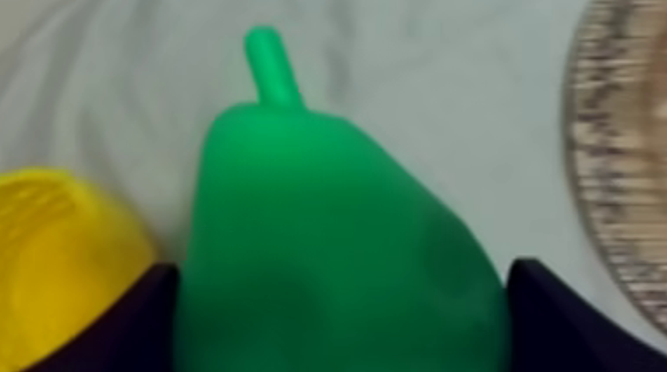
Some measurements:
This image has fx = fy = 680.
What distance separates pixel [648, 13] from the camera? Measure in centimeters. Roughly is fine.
41 cm.
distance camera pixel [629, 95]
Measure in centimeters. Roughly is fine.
41 cm.
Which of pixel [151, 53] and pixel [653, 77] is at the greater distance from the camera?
Pixel [151, 53].
